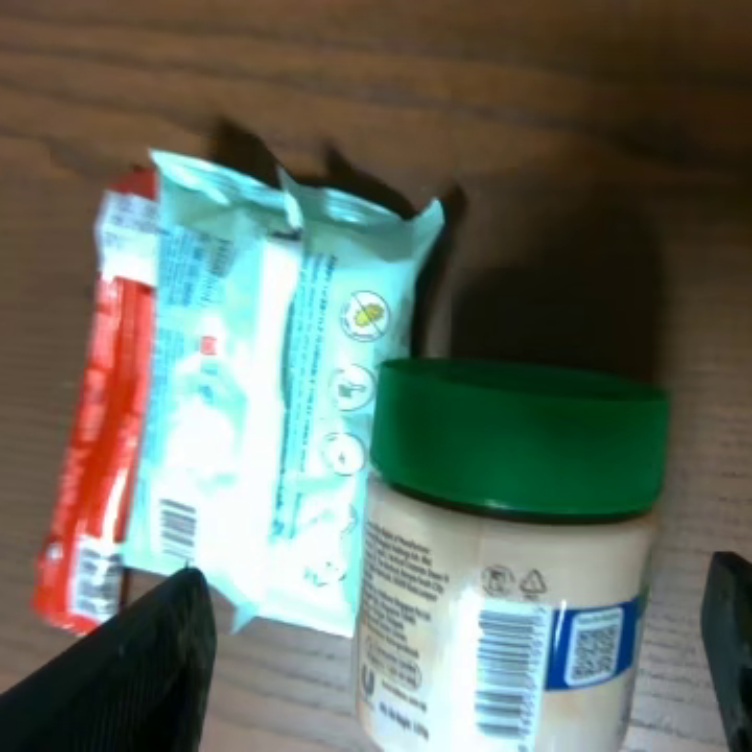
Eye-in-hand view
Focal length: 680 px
Ranking the objects by how close they appear to the image's bottom edge, closest first, does the teal pack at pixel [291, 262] rank above the orange packet at pixel [78, 594]? no
If my eyes are on the orange packet at pixel [78, 594] and I'm where the camera is, should I glance left or right to spot the teal pack? right
A caption banner slides in from one edge of the photo. From which edge, top or bottom, must it come to cover the teal pack before the orange packet at pixel [78, 594]? top
If this photo were mirrored left to right, would the orange packet at pixel [78, 594] end up on the right half? yes
